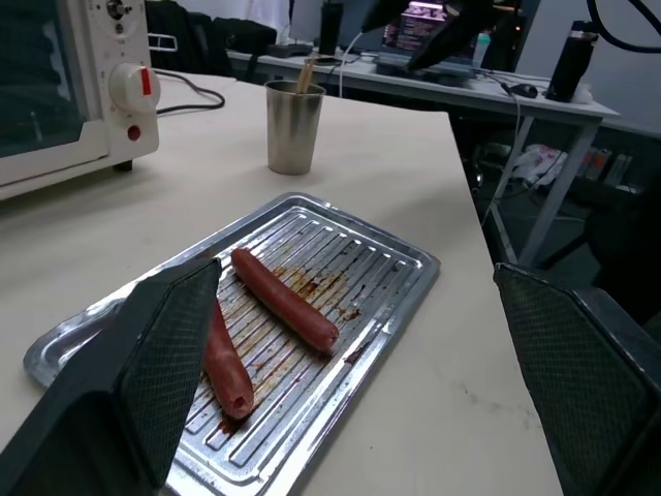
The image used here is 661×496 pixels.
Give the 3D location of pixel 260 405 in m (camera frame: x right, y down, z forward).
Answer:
(-0.033, 0.075, 0.196)

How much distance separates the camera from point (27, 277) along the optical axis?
263mm

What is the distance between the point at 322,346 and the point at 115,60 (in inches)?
11.55

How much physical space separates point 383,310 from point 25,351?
20.0cm

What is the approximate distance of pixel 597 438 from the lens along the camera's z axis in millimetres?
67

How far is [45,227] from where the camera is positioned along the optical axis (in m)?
0.32

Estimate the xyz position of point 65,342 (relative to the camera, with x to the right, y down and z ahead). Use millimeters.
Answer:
(-135, 48, 208)

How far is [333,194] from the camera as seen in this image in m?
0.42

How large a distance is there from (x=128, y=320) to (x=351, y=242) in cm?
26.8

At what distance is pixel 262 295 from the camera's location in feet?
0.82

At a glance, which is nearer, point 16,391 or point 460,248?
point 16,391

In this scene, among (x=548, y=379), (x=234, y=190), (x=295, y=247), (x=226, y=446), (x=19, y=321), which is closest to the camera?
(x=548, y=379)

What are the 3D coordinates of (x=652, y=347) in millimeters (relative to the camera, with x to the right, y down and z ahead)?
(51, 16, 64)

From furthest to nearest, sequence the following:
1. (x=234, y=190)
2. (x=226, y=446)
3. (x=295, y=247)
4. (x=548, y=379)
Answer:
(x=234, y=190) → (x=295, y=247) → (x=226, y=446) → (x=548, y=379)

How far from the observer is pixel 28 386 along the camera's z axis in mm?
193

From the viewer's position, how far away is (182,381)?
0.259 ft

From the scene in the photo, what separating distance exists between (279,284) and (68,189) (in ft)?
0.82

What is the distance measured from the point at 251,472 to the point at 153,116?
33.7cm

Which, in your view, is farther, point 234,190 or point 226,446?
point 234,190

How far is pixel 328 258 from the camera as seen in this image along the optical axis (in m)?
0.31

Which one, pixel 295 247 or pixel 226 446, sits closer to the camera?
pixel 226 446

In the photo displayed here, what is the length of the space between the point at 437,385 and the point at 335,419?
6.5 centimetres

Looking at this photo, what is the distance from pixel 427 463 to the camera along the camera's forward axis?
0.18 metres
